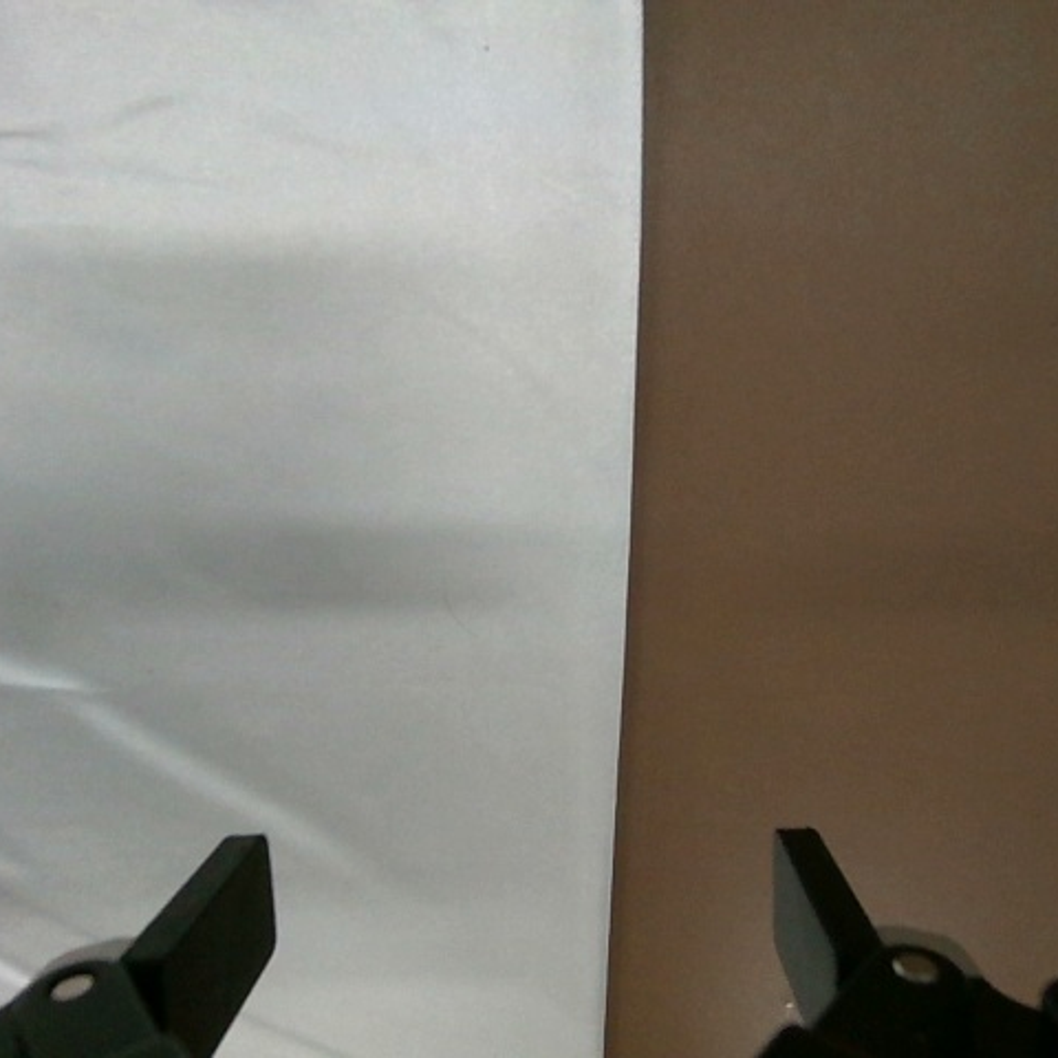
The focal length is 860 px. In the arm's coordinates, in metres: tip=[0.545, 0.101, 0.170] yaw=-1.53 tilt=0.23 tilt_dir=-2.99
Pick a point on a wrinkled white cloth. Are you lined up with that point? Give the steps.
Wrinkled white cloth: at (256, 287)
Going straight down, the gripper lands at: (537, 537)
Gap right in the image ≈ -0.093 m
Gap up in the image ≈ 0.094 m
Image right, in the arm's axes = (cos(yaw), sin(yaw)) = (cos(-1.53), sin(-1.53)) = (0.041, -0.999)
Image up, in the arm's axes = (-sin(yaw), cos(yaw)) = (0.999, 0.041)
Move = gap right * image right + gap up * image up = -0.093 * (0.041, -0.999) + 0.094 * (0.999, 0.041) = (0.090, 0.097) m
Goal = tip + move = (0.545, 0.101) + (0.090, 0.097) = (0.635, 0.198) m
Distance to move = sqrt(0.090^2 + 0.097^2) = 0.132 m
Lined up (within 0.02 m)? 0.132 >= 0.02, so no
